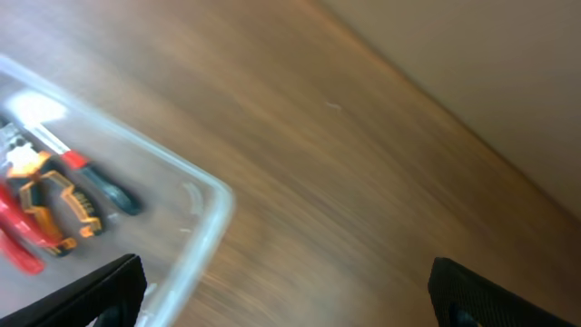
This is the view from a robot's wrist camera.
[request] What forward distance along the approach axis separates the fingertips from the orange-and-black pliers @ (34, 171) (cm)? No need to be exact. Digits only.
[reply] 19
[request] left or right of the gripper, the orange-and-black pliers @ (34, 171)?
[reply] left
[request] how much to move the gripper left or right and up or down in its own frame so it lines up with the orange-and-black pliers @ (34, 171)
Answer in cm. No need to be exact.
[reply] 26 to the left, 6 down
